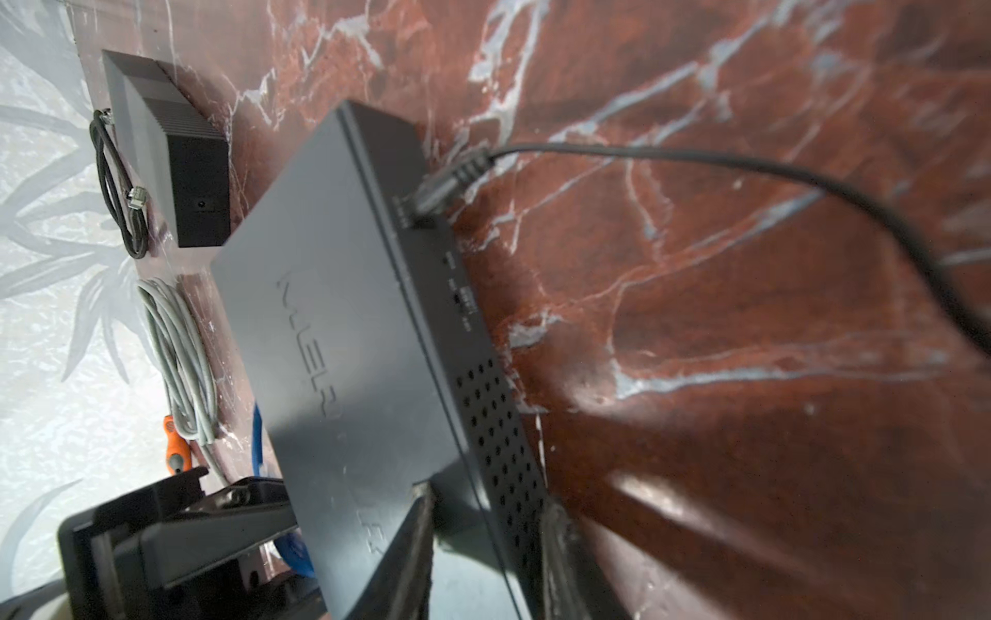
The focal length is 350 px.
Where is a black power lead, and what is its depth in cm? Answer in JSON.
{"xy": [136, 239], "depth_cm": 40.8}
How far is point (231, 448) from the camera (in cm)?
37.1
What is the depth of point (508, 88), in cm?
8.5
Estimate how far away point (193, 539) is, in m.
0.14
